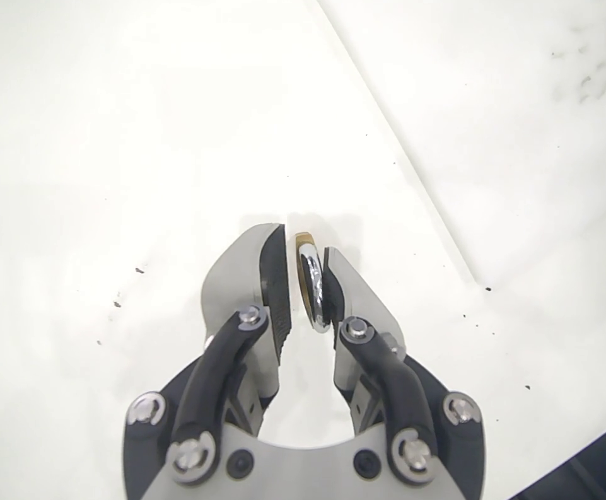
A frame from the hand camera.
The 3D distance between the lock near (309, 281) and the spot at pixel (247, 273) comes to 3 cm.
The spot at pixel (552, 84) lies at a distance from the spot at pixel (270, 446) of about 23 cm.
The lock near (309, 281) has a depth from the camera of 11 cm.
Taking depth into account, the spot at pixel (374, 111) and the spot at pixel (443, 287) are 11 cm apart.
Looking through the camera, the spot at pixel (270, 446) is about 6 cm away.
Judging by eye, the spot at pixel (443, 287) is 17 cm from the camera.
Comparing the spot at pixel (367, 166) with the spot at pixel (247, 273), the nearer to the camera is the spot at pixel (247, 273).
Measured from the camera, the spot at pixel (202, 324) is 17 cm away.
